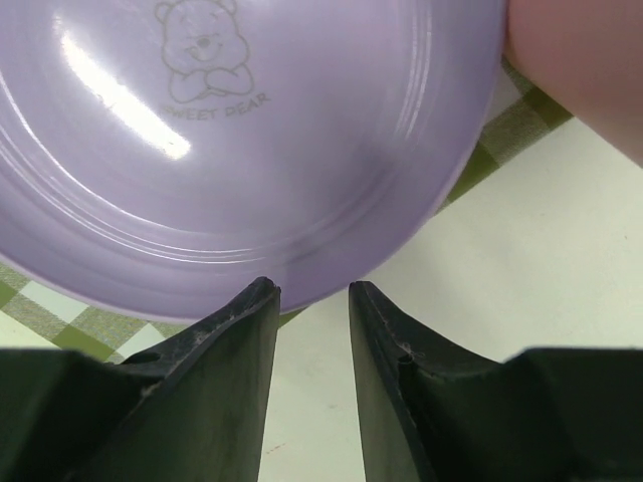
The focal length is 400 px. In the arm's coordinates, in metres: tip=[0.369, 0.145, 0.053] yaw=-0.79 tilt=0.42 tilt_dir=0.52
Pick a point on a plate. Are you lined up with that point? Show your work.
Plate: pixel (197, 148)
Where the gripper would land: (307, 263)
Offset right in the image ~ -0.041 m
Offset up in the image ~ 0.046 m
Image right, in the arm's axes = (cos(yaw), sin(yaw)) = (cos(-0.79), sin(-0.79)) = (0.704, -0.710)
Image up, in the arm's axes = (-sin(yaw), cos(yaw)) = (0.710, 0.704)
Move = offset right * image right + offset up * image up = -0.041 * (0.704, -0.710) + 0.046 * (0.710, 0.704) = (0.004, 0.061) m
Goal = tip + move = (0.369, 0.145) + (0.004, 0.061) = (0.373, 0.206) m
Length of the move = sqrt(0.004**2 + 0.061**2) = 0.061 m
Lined up (within 0.02 m)? 0.061 >= 0.02, so no
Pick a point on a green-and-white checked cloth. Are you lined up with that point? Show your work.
Green-and-white checked cloth: pixel (523, 114)
Where the gripper would land: (307, 263)
Offset right in the image ~ 0.090 m
Offset up in the image ~ 0.058 m
Image right, in the arm's axes = (cos(yaw), sin(yaw)) = (cos(-0.79), sin(-0.79)) = (0.704, -0.710)
Image up, in the arm's axes = (-sin(yaw), cos(yaw)) = (0.710, 0.704)
Move = offset right * image right + offset up * image up = 0.090 * (0.704, -0.710) + 0.058 * (0.710, 0.704) = (0.105, -0.023) m
Goal = tip + move = (0.369, 0.145) + (0.105, -0.023) = (0.474, 0.122) m
Length of the move = sqrt(0.105**2 + (-0.023)**2) = 0.107 m
Lined up (within 0.02 m)? 0.107 >= 0.02, so no
